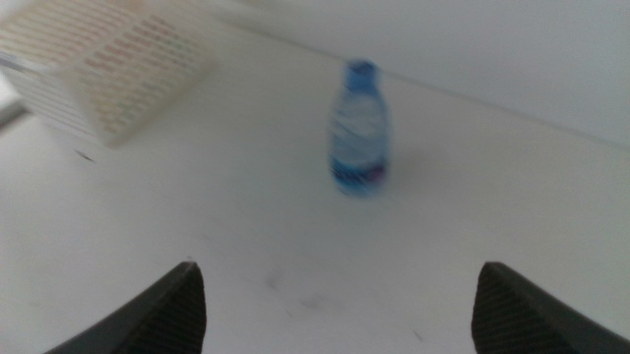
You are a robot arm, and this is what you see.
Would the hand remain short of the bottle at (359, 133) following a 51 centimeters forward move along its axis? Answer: no
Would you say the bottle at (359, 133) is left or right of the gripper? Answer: I'm going with right.
